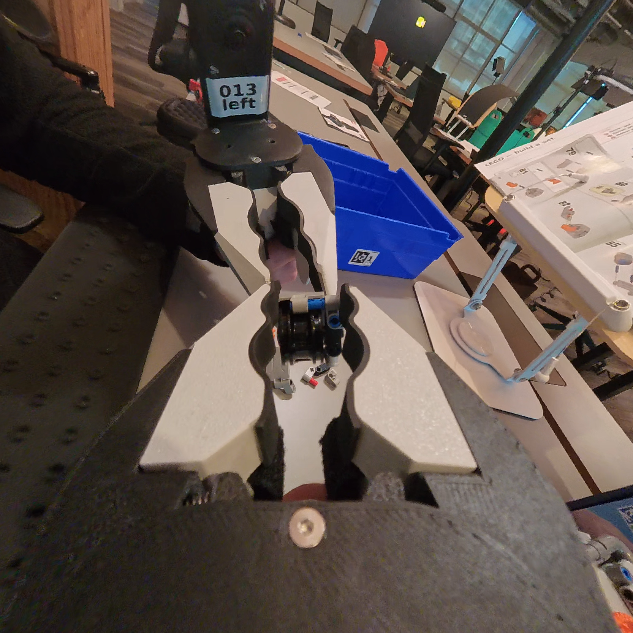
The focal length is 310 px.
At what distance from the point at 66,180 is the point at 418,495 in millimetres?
401

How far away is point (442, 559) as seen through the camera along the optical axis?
47mm

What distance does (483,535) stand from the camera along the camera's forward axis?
5.0cm

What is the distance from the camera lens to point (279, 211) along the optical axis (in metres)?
0.203

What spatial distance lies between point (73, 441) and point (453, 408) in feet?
0.716

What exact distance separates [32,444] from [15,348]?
0.070 metres

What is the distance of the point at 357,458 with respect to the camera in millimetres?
78

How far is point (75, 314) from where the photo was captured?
23.5cm

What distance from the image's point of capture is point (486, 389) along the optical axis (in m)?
0.410

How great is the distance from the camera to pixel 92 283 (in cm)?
25.8

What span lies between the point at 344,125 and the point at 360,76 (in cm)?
95.8

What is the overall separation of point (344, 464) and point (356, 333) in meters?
0.195

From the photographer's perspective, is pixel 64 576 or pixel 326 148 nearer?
pixel 64 576

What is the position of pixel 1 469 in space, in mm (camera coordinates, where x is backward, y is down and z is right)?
(-163, 82, -170)

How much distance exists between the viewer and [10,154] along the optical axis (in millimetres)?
288

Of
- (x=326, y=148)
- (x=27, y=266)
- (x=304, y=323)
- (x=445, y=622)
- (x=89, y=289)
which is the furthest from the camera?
(x=326, y=148)

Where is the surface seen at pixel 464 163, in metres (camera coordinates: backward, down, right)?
(-2.635, -1.318, 1.263)

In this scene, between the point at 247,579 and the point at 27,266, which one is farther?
the point at 27,266

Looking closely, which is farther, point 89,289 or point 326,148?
point 326,148

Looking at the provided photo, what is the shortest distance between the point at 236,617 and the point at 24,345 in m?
0.252

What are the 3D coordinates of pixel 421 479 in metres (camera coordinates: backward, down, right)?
(-0.062, 0.033, 0.021)

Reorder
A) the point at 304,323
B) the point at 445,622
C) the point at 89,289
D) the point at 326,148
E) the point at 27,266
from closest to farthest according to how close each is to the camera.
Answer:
1. the point at 445,622
2. the point at 304,323
3. the point at 89,289
4. the point at 27,266
5. the point at 326,148

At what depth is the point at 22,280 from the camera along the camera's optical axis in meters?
0.260
